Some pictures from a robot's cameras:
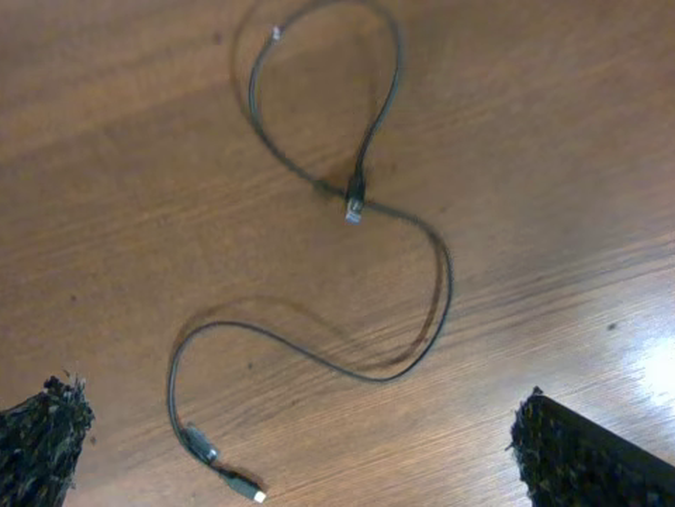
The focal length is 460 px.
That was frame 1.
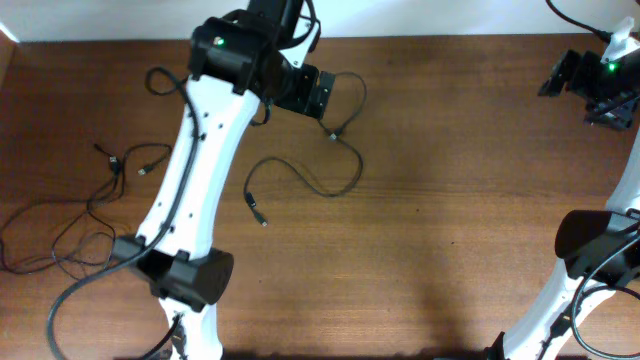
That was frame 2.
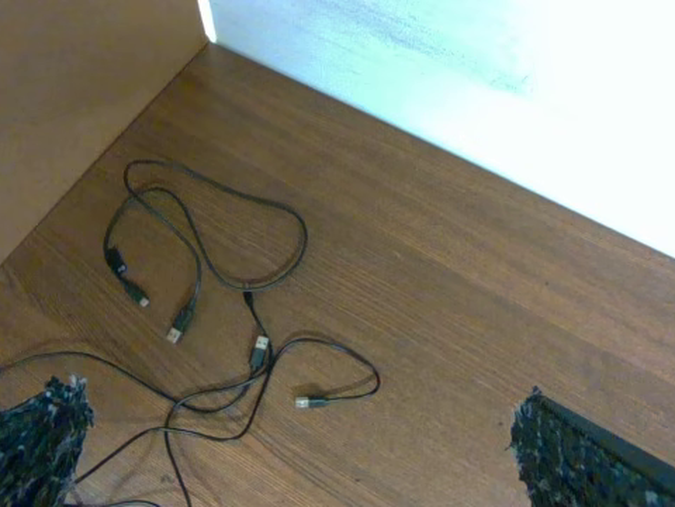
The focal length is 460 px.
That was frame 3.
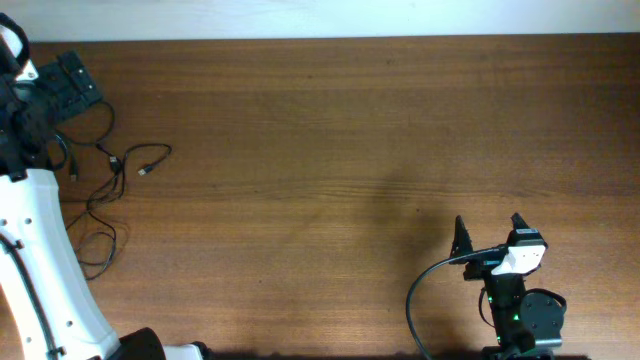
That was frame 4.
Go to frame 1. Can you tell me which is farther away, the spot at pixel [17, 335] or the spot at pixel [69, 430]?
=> spot at pixel [17, 335]
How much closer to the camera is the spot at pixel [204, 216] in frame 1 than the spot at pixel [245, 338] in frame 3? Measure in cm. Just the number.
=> 11.1
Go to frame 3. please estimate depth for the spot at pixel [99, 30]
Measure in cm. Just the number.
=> 47.2
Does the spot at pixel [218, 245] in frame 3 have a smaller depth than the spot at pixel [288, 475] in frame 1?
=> No
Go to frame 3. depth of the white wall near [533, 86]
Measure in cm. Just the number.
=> 46.9
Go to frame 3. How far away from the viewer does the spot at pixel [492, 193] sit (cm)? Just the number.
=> 57.3
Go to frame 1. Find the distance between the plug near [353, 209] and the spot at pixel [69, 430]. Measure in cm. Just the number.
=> 30.3
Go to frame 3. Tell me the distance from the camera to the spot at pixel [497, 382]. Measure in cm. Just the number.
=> 47.8
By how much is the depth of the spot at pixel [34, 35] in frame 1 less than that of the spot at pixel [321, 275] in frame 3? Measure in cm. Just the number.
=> 15.6
